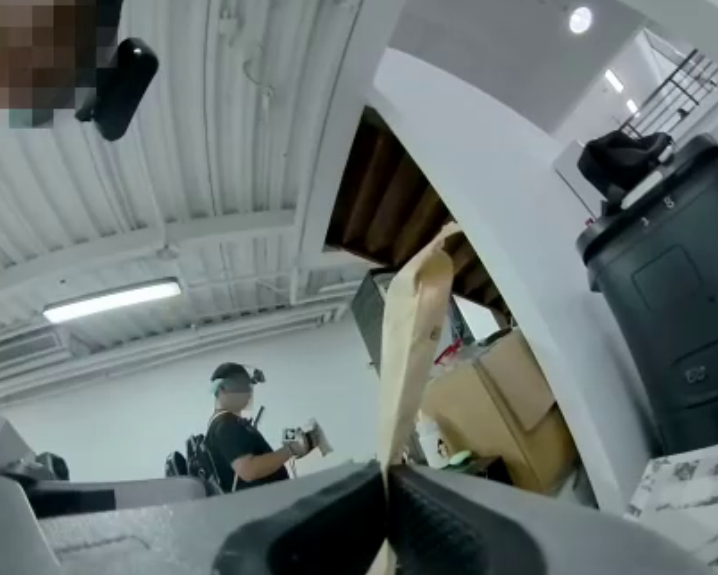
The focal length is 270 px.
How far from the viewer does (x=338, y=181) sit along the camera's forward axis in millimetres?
1928

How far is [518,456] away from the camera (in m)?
0.607

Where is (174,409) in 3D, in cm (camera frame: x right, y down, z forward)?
(-203.4, 124.3, 246.4)

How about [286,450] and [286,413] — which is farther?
[286,413]

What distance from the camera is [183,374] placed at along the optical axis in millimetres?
2706

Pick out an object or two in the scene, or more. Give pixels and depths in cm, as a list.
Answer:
- packet (413, 334): 9.5 cm

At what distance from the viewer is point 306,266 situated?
2.650 m

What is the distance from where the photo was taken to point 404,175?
2.021 metres

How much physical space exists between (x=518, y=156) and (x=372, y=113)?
97.5 cm

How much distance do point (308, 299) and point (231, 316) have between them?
3.473 ft

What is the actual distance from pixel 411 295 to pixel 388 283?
1707 mm

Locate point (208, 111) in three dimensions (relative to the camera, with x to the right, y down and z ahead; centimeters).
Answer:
(-89.6, -106.2, 142.2)

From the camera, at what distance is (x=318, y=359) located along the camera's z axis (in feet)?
10.679

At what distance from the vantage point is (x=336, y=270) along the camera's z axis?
3.044 metres

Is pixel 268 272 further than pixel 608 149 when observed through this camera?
Yes

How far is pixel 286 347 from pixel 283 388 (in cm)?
52.1

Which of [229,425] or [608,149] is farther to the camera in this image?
[229,425]

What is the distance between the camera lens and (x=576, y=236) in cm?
116.8
